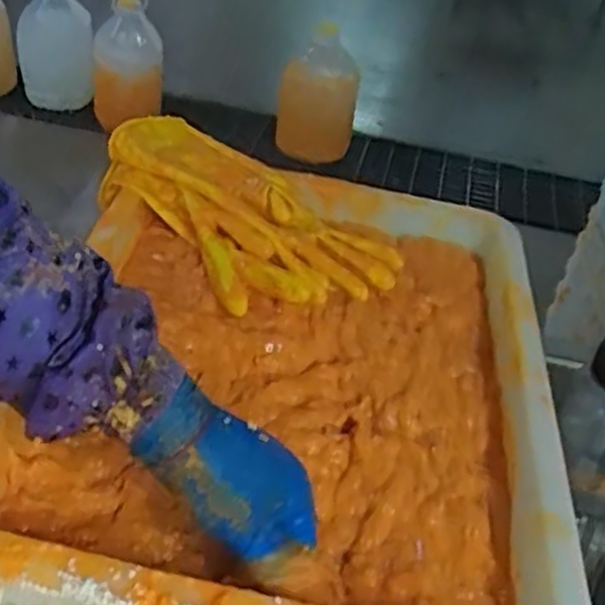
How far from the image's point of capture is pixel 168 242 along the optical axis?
31.81 inches

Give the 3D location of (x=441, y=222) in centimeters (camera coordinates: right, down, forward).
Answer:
(15.9, -9.3, 90.9)

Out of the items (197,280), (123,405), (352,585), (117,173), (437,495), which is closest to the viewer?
(123,405)

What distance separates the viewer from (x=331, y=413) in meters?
0.62

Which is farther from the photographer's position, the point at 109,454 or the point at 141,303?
the point at 109,454

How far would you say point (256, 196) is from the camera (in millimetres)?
832

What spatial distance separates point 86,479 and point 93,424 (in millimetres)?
128

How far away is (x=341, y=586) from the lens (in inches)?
19.86

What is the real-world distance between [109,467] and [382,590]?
206mm

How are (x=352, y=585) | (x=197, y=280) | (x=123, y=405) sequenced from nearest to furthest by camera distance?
(x=123, y=405) < (x=352, y=585) < (x=197, y=280)

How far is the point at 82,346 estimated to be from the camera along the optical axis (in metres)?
0.39

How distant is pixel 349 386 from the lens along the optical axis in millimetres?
657

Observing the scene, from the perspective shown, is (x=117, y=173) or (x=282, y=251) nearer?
(x=282, y=251)

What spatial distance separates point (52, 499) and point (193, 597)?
151 mm

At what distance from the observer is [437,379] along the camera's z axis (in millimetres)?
664

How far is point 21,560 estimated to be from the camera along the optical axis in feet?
1.34

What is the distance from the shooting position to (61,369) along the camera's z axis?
391mm

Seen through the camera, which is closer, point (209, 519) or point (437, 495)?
point (209, 519)

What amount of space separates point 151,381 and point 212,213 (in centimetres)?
39.6

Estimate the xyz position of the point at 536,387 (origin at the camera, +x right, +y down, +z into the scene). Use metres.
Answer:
(0.197, 0.073, 0.668)

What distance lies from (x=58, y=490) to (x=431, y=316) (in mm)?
407

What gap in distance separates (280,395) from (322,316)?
11.4cm

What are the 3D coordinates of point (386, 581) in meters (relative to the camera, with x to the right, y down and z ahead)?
(0.054, 0.183, 0.503)
